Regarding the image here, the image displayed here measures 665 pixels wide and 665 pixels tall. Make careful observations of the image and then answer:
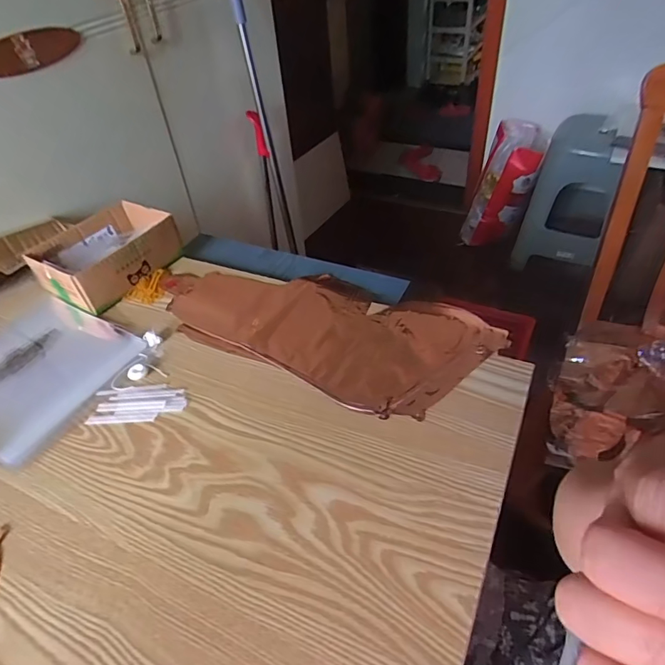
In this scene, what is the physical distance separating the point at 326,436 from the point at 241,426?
9.7cm

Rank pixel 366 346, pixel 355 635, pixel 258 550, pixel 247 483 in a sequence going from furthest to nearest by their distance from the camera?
1. pixel 366 346
2. pixel 247 483
3. pixel 258 550
4. pixel 355 635

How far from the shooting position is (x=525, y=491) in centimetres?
80.5

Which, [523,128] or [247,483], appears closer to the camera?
[247,483]

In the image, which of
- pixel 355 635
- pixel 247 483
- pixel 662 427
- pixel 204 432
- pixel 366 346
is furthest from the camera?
pixel 662 427

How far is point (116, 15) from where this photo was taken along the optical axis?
0.882 meters

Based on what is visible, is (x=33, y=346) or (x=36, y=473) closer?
(x=36, y=473)

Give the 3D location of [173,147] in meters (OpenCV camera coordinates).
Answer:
(-0.388, -0.450, 1.150)

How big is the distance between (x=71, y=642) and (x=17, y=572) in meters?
0.091

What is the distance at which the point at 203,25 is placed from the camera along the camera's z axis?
104.3 cm

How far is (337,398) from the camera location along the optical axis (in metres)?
0.541

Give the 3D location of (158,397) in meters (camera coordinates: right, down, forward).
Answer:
(-0.206, 0.077, 0.561)

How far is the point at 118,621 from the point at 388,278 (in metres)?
0.546

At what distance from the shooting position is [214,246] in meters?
0.827

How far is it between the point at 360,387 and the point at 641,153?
74.2cm

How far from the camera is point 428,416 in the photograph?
1.690ft

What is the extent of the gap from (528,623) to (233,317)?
0.491 metres

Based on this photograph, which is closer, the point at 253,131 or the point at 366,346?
the point at 366,346

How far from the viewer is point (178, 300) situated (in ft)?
2.251

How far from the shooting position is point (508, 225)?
229.3 cm

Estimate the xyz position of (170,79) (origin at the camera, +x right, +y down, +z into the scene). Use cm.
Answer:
(-35.6, -55.4, 103.4)

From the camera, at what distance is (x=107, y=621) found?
0.388 meters

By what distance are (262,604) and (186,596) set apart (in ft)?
0.216
